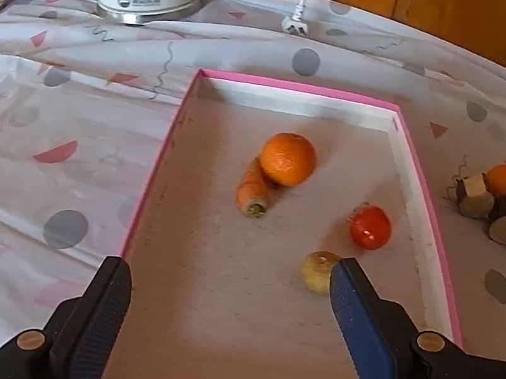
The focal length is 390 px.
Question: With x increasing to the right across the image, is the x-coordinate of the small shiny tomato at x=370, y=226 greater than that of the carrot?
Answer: yes

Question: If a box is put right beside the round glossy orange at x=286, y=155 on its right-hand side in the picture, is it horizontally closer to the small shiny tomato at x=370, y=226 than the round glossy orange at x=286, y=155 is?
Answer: yes

